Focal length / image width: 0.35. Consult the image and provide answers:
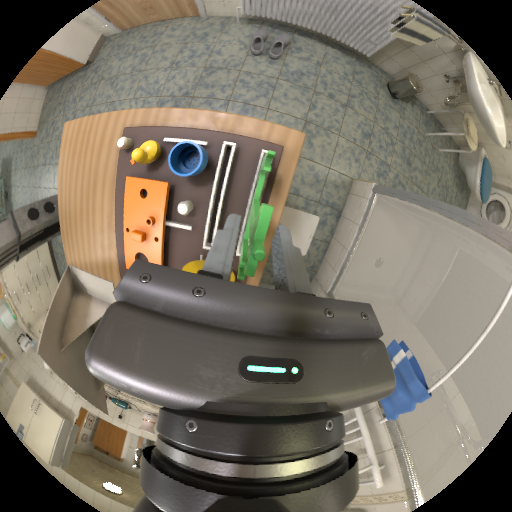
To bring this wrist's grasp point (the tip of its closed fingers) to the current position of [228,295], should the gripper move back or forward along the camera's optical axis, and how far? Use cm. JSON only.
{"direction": "back", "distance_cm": 9.0}

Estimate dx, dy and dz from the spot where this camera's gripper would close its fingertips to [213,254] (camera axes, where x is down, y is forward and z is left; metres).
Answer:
(0.021, -0.056, 0.024)

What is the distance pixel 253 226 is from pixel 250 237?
11 millimetres

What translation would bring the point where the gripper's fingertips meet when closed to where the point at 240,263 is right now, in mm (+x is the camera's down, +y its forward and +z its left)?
(31, 67, 20)

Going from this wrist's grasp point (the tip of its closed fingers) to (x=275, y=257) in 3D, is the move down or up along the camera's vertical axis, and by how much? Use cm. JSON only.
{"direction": "down", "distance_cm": 2.3}

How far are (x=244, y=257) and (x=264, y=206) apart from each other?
0.10m

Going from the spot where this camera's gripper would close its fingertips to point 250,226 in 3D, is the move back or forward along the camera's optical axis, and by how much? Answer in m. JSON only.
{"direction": "forward", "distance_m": 0.030}

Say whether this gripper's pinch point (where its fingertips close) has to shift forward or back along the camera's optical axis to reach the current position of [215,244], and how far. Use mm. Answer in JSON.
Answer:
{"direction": "back", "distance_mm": 48}

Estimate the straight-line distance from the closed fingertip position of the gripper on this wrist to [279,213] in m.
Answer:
0.16

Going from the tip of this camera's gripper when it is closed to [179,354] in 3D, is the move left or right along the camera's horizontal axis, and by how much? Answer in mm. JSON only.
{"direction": "left", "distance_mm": 21}

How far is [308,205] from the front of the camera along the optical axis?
1.13 meters

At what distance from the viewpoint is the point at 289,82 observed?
0.75 metres

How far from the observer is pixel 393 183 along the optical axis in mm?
1039

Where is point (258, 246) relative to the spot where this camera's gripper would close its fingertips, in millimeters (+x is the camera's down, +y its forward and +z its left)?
(16, -37, -1)

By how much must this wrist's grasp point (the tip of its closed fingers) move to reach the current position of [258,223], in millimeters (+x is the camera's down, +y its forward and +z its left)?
(0, -30, -1)

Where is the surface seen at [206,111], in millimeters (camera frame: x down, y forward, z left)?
(-230, 215, 79)

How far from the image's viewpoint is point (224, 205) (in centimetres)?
28.0

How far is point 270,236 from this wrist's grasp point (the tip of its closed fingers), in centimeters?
16.6

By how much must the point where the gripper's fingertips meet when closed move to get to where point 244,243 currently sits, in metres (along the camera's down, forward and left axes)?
(0.005, 0.095, 0.017)

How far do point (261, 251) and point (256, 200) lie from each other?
14.1 centimetres
